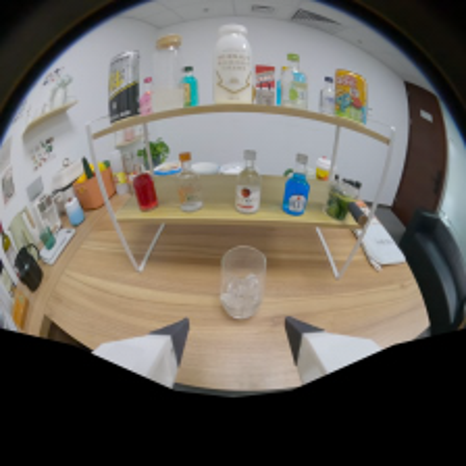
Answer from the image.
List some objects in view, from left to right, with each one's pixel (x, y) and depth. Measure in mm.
red liquid bottle: [144, 190], 280 mm
green potted plant: [159, 150], 1264 mm
clear liquor bottle: [190, 188], 270 mm
blue liquid bottle: [190, 84], 243 mm
two-tier wooden shelf: [219, 190], 363 mm
clear glass with ice: [244, 269], 301 mm
clear liquor bottle: [248, 182], 255 mm
blue liquid bottle: [296, 190], 260 mm

